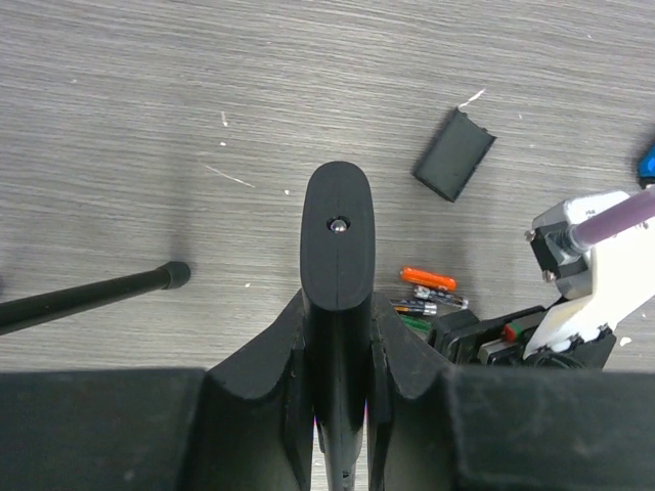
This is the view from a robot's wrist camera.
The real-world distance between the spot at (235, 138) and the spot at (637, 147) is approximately 32.5 cm.
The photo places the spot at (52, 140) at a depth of 30.4 cm.
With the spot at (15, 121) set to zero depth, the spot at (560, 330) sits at -10.7 cm.
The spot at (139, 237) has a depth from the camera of 31.4 cm.
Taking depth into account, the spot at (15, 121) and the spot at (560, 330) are 35.2 cm apart.
